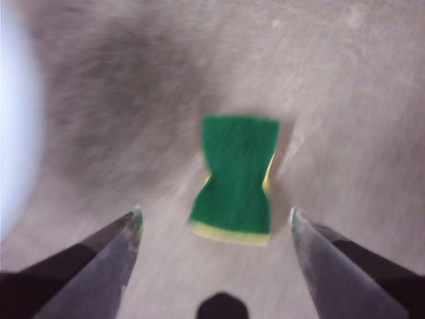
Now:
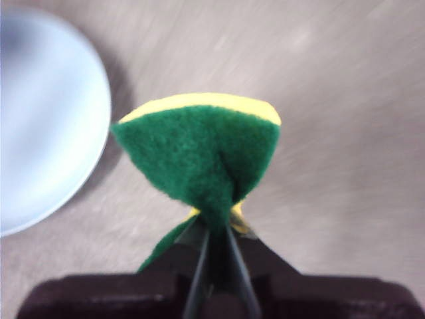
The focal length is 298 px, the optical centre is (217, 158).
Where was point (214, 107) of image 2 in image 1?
moved
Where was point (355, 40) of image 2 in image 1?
[405, 25]
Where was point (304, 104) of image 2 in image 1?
[347, 83]
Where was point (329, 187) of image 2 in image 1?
[366, 163]
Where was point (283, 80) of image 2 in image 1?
[328, 61]
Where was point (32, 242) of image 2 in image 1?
[100, 190]
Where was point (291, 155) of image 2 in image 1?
[331, 131]
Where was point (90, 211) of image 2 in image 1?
[148, 169]
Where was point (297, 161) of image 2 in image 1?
[335, 137]
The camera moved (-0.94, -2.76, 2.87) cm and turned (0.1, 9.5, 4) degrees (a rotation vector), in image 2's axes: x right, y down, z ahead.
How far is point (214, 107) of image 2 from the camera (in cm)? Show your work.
Same point in image 1: it moved, so can't triangulate
Depth by eye ≈ 11.7 cm
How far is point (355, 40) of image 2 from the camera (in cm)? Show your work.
Same point in image 1: (405, 25)
Lens distortion: small
Corrected for the turn = (405, 25) rotated by (-0.1, -9.5, -4) degrees = (333, 26)
Disparity in x = 333 − 355 = -22 px
Pixels from centre = 333 − 217 = 116 px
Depth = (focal length × move right − pixels from centre × move ahead) / disparity = (298 × (-0.94) − 116 × 2.87) / (-22) = (-280.12 − 332.92) / (-22) = -613.04 / (-22) = 27.9 cm
